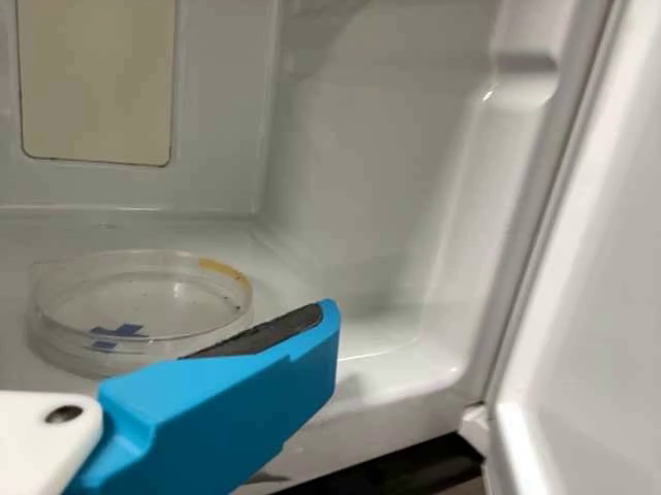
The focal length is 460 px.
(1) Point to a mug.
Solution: not in view
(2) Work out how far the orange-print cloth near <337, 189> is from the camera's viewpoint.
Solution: not in the image
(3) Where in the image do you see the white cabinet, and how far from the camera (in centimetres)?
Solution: <352, 207>, 29.6 cm
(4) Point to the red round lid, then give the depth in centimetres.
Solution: red round lid not visible
